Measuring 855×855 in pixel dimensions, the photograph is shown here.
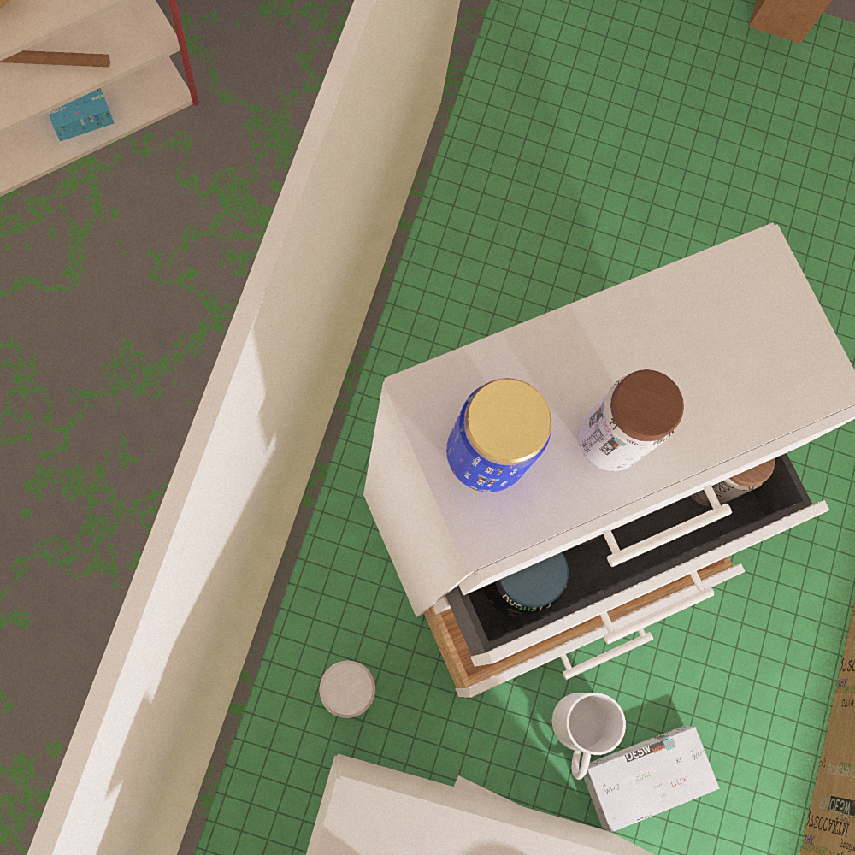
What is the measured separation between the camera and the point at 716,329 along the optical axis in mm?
1089

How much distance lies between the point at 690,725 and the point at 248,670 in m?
0.984

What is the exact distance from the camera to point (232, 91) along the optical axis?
2.544 meters

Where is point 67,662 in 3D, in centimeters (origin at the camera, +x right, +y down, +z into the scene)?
(-72.0, 46.9, 223.0)

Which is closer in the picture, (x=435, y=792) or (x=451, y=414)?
(x=451, y=414)

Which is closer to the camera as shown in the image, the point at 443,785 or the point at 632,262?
the point at 443,785

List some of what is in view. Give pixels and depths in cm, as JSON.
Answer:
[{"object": "box", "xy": [649, 778], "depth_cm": 153.9}, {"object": "mug", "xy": [588, 726], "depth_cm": 159.6}]

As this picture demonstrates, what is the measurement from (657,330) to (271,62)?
1761 millimetres

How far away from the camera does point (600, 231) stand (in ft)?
5.832

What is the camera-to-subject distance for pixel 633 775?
153.9cm

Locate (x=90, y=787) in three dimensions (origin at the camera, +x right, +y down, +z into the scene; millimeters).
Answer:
(-310, 330, 1025)

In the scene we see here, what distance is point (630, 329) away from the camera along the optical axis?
3.547ft

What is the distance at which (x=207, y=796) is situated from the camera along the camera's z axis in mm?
2195

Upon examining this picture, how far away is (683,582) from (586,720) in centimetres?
24.8

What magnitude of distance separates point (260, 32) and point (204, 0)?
0.497ft

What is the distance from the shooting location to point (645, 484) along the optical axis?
3.435 ft

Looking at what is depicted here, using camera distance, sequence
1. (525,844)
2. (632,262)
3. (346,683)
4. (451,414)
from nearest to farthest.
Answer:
1. (451,414)
2. (525,844)
3. (346,683)
4. (632,262)

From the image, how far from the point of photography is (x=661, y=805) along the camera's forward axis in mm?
1532
